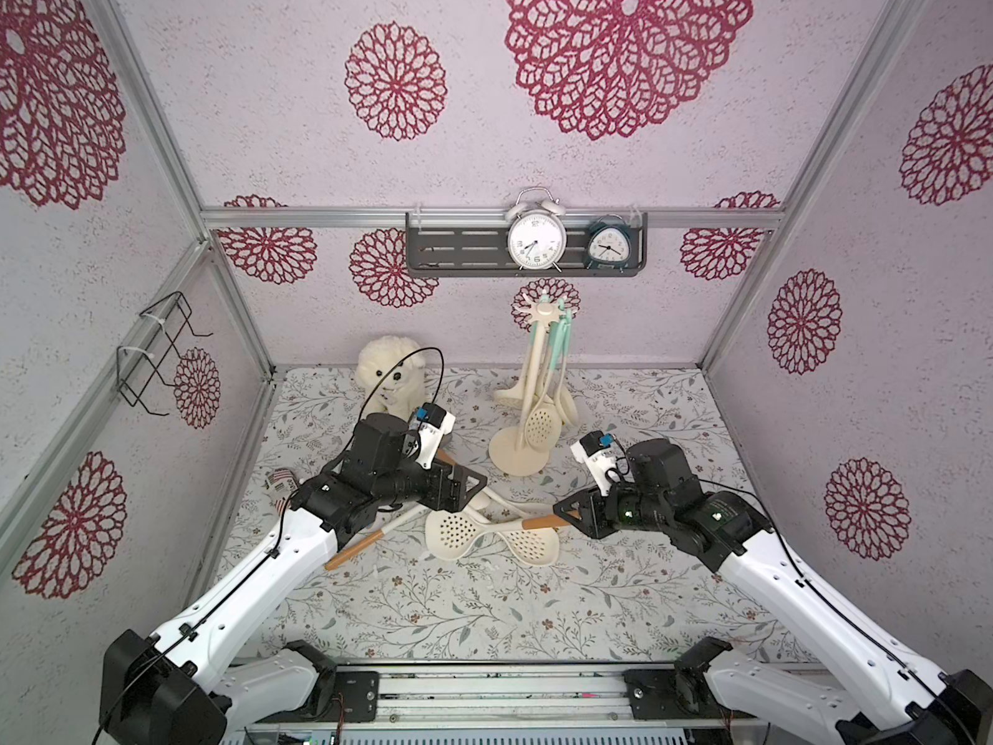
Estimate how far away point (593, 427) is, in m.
1.12
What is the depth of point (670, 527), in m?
0.56
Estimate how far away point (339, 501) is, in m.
0.54
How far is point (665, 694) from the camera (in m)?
0.75
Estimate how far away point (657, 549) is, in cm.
92.2
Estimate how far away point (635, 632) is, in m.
0.82
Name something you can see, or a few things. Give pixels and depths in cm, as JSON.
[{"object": "cream skimmer mint handle", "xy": [568, 405], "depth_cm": 101.5}, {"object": "aluminium base rail", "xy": [579, 698], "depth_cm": 77.0}]
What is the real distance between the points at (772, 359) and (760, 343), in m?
0.06
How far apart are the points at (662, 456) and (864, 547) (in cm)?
54.4
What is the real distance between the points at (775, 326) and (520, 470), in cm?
64.5
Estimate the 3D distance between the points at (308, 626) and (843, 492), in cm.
99.3
